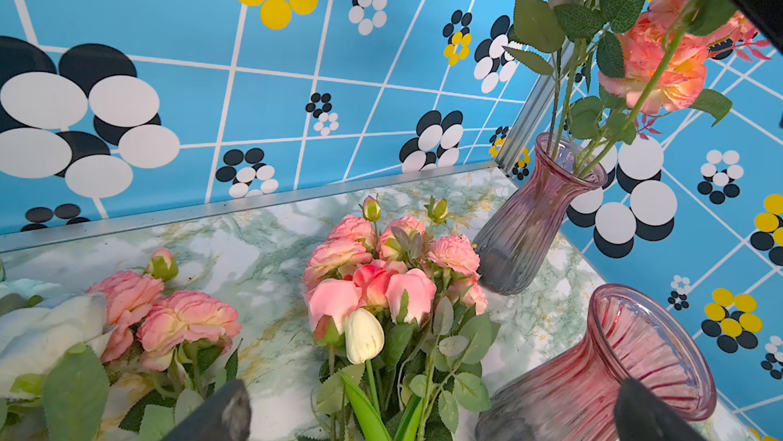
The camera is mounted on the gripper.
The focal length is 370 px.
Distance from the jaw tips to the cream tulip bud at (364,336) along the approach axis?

19.3 centimetres

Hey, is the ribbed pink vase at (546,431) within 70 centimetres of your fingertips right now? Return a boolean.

true

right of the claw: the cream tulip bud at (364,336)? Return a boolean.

false

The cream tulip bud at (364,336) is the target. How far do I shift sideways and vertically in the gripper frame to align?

left by 5.7 centimetres, down by 18.9 centimetres

